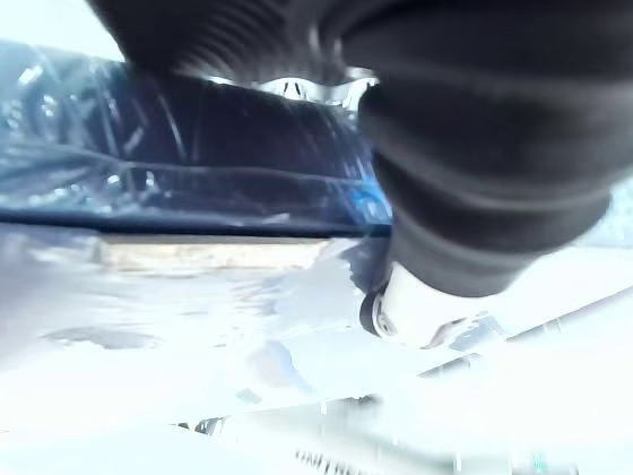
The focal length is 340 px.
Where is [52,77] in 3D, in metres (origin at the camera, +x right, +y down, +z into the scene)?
(-0.051, -0.031, 0.067)

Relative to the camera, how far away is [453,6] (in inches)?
1.79

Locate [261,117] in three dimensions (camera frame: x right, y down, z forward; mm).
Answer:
(-13, -29, 83)

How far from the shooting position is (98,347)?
0.335 feet

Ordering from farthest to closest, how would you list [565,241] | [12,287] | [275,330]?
[275,330] > [12,287] > [565,241]

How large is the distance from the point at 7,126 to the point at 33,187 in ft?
0.038

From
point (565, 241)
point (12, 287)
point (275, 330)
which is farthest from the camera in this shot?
point (275, 330)

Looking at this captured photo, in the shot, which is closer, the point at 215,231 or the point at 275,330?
the point at 215,231

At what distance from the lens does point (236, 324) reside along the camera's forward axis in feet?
0.360

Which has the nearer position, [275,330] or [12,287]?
[12,287]

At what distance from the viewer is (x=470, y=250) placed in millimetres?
67

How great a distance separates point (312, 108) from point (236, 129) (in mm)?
20

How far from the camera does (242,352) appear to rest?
13.6 cm

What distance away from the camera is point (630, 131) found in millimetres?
49

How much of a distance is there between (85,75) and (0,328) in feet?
0.229

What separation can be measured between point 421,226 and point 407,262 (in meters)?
0.019

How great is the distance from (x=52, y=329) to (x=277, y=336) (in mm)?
67

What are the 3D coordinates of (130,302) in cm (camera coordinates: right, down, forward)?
(-4.9, 1.7, 8.9)

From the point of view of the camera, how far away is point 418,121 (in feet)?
0.185

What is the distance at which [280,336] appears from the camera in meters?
0.123

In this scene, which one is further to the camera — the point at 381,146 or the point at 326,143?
the point at 326,143

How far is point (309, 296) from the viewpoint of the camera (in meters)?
0.106

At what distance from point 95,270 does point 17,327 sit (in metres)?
0.034
